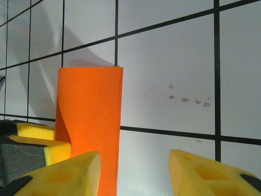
Give the lateral move that would center the gripper on the sheet at pixel 91,110. (in cm) Answer: 4.8 cm left, roughly.
Estimate how much forward motion is left before the fingertips draw even with the sheet at pixel 91,110. (in cm) Answer: 9.7 cm from the fingertips.
